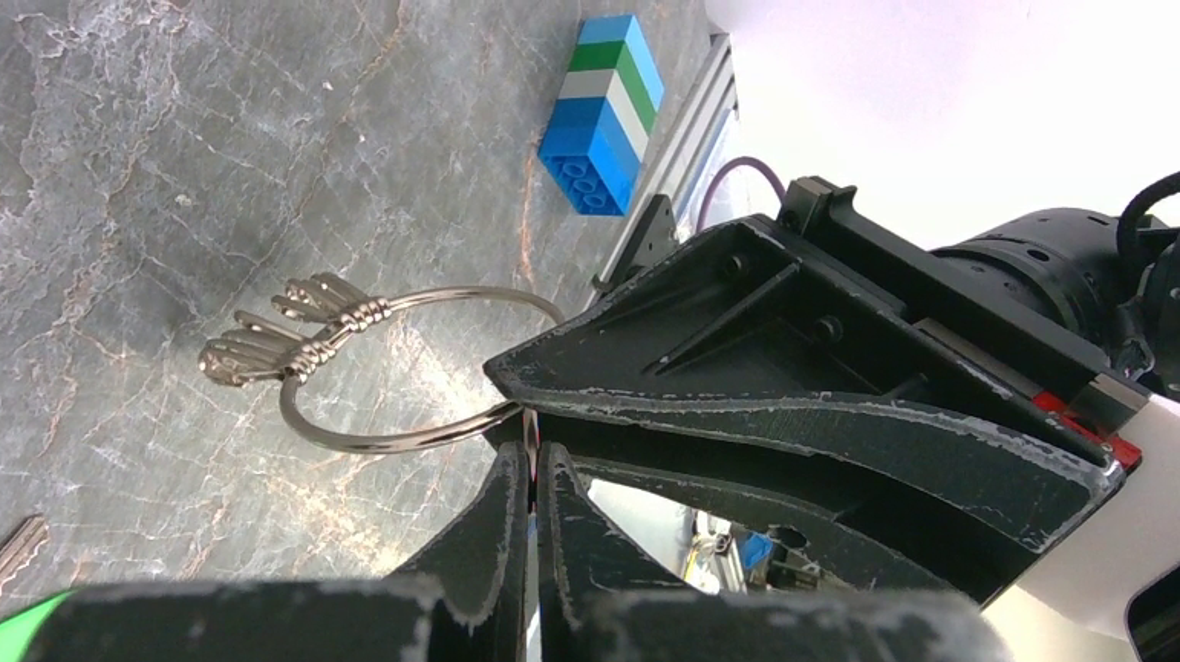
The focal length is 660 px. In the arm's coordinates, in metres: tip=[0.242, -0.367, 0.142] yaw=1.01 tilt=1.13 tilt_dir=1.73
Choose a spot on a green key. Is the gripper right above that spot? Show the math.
Green key: pixel (5, 638)
Going straight down, the gripper lands at: (197, 377)
Error right in the picture ~ -0.063 m
Error up in the picture ~ -0.060 m
Picture right, in the arm's axes = (cos(yaw), sin(yaw)) = (cos(1.01), sin(1.01)) = (0.532, 0.847)
Picture up, in the arm's axes = (-sin(yaw), cos(yaw)) = (-0.847, 0.532)
Move = error right * picture right + error up * picture up = -0.063 * (0.532, 0.847) + (-0.060) * (-0.847, 0.532) = (0.017, -0.085) m
New position = tip + move = (0.242, -0.367) + (0.017, -0.085) = (0.259, -0.452) m
Distance to move = sqrt(0.017**2 + (-0.085)**2) = 0.087 m
Lined up (within 0.02 m)? 0.087 >= 0.02, so no
